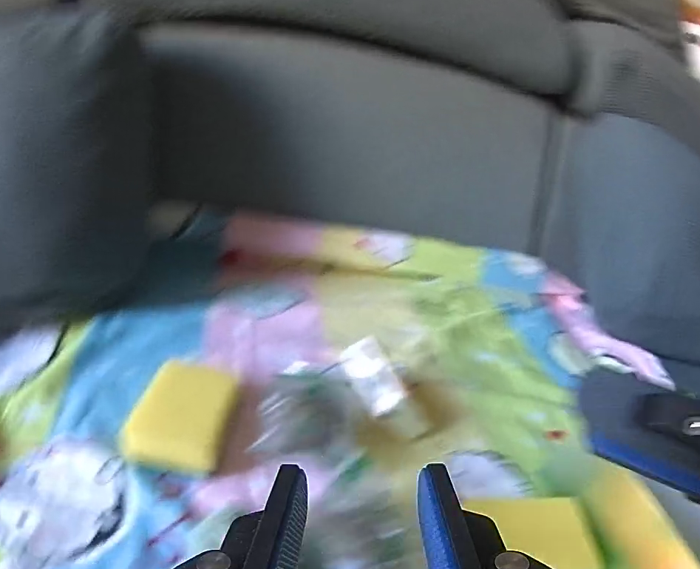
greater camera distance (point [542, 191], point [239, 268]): point [542, 191]
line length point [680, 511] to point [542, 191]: 21.9 inches
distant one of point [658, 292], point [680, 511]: point [658, 292]
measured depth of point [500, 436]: 14.7 inches
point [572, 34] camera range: 24.2 inches
